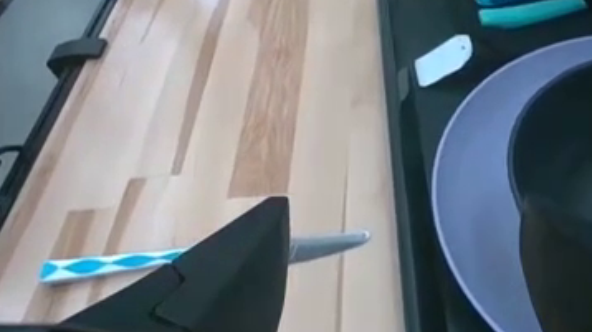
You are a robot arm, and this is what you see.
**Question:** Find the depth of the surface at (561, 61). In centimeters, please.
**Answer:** 36.2cm

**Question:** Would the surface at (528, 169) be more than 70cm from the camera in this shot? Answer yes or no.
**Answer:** no

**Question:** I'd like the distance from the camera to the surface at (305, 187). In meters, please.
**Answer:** 0.395m

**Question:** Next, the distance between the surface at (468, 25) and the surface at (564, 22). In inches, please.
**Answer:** 3.1in

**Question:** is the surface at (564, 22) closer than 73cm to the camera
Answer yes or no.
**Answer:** yes

